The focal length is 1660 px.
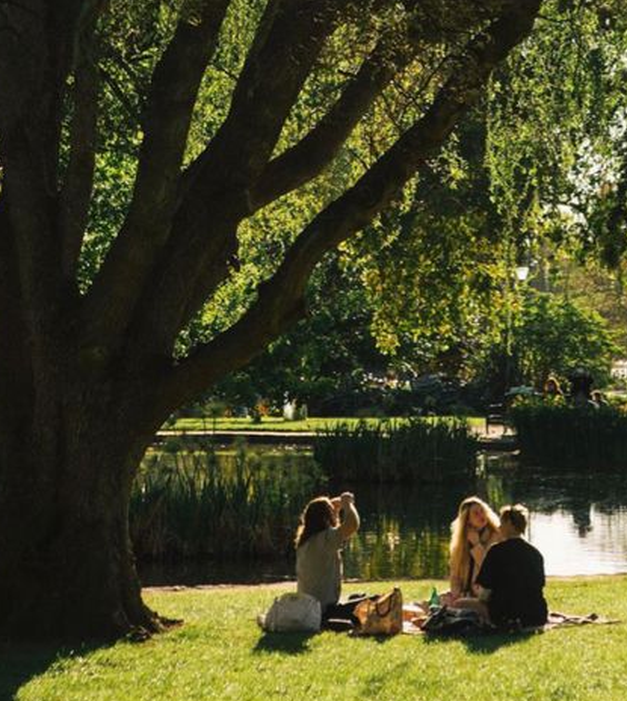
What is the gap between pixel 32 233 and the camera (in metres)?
12.4

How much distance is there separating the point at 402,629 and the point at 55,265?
3.90 m

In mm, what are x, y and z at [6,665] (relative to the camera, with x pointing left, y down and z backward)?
(2003, 2055, -11056)

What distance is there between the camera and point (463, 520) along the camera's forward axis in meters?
13.7

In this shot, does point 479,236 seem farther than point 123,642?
Yes

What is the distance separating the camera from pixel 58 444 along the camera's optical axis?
12.5 meters

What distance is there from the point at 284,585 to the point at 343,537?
374 cm

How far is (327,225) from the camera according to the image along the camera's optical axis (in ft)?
40.0

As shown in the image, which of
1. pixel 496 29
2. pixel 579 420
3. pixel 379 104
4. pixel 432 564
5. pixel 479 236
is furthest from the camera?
pixel 579 420

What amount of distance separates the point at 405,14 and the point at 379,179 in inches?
125

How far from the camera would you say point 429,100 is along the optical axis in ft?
39.7

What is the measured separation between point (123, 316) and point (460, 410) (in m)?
36.3

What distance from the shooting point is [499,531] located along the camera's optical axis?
13454 mm

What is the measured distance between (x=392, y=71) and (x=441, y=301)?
1774cm

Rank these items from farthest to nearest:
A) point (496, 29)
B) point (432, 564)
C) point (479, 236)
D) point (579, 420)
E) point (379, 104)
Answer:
point (579, 420) > point (479, 236) > point (432, 564) > point (379, 104) > point (496, 29)

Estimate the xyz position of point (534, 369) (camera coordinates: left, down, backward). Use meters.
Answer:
(-7.51, 0.64, -56.31)

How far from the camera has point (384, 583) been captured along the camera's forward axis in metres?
17.8

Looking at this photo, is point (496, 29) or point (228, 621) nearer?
point (496, 29)

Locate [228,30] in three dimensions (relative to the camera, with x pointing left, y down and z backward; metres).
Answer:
(0.74, -2.80, -14.43)

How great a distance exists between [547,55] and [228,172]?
3.19 meters

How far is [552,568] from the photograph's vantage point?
19.9 meters

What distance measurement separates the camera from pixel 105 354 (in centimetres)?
1235

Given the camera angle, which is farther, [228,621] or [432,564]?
[432,564]
